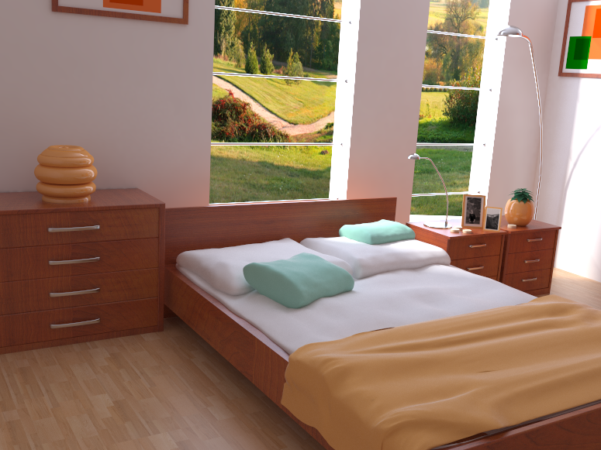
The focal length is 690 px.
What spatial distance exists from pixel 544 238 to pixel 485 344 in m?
1.92

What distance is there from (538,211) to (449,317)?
2.61 metres

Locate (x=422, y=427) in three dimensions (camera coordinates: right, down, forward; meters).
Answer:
(0.33, 0.55, 1.86)

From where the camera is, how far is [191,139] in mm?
3585

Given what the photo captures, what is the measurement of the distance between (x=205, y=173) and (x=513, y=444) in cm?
226

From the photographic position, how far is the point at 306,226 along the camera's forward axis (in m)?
3.76

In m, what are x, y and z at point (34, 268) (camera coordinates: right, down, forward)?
(-1.12, 0.18, 2.92)

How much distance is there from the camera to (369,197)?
4.25 m

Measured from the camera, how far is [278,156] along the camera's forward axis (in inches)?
244

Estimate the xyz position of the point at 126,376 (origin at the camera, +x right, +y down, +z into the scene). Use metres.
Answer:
(-0.70, 0.61, 2.79)

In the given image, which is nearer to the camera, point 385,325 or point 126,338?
point 385,325

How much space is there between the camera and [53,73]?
3.18 meters

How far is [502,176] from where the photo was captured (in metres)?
4.81

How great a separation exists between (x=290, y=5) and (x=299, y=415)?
445 centimetres

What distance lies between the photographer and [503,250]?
397 cm

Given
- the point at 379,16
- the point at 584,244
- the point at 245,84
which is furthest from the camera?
the point at 245,84

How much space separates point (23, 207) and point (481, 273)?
243cm

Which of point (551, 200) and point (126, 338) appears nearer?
point (126, 338)

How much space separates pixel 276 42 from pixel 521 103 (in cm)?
224

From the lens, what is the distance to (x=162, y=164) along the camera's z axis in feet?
11.6

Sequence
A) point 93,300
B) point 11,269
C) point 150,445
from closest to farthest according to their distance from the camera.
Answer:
point 150,445
point 11,269
point 93,300

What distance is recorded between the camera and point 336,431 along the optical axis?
6.78 ft

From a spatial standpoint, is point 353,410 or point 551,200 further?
point 551,200
